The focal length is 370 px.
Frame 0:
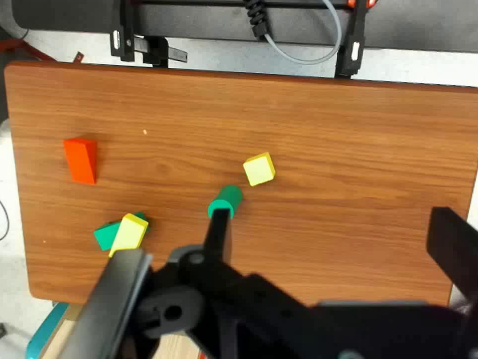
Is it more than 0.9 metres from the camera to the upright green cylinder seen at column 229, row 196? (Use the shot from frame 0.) no
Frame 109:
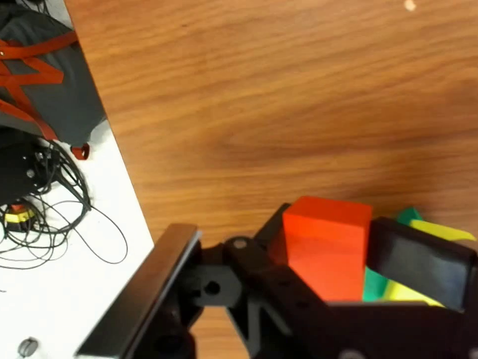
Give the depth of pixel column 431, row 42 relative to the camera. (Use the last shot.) about 0.172 metres
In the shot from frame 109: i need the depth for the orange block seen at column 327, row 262 about 0.140 metres
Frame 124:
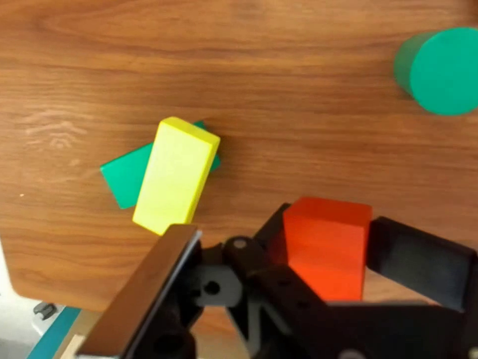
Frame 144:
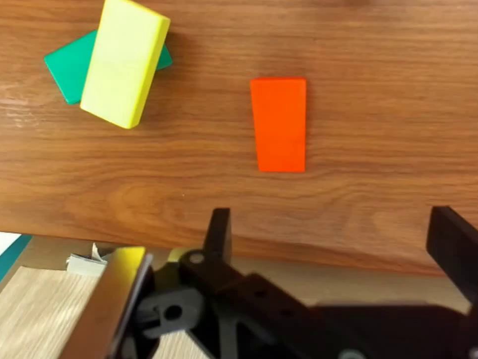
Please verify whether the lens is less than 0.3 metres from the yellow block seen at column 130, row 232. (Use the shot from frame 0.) no
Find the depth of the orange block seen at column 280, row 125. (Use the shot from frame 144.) about 0.212 metres
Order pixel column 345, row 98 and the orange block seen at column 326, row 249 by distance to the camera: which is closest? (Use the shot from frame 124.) the orange block seen at column 326, row 249
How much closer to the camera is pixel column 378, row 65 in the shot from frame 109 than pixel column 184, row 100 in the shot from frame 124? 0.040 metres
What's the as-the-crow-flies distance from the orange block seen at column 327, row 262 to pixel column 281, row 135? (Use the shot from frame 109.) about 0.096 metres
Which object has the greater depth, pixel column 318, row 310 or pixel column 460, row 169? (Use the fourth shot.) pixel column 460, row 169
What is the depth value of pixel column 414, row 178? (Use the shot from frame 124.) about 0.194 metres
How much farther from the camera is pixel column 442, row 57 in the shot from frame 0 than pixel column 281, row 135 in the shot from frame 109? 0.786 metres
